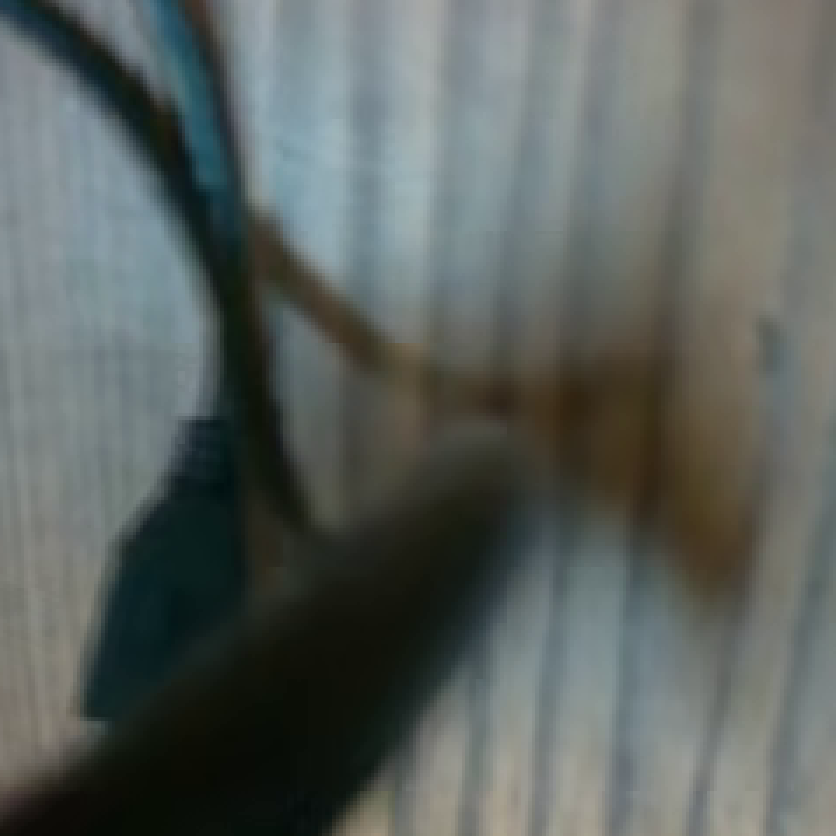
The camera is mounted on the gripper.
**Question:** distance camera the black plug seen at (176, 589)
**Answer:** I'd say 0.144 metres.

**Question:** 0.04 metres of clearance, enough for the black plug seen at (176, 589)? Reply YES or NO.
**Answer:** YES

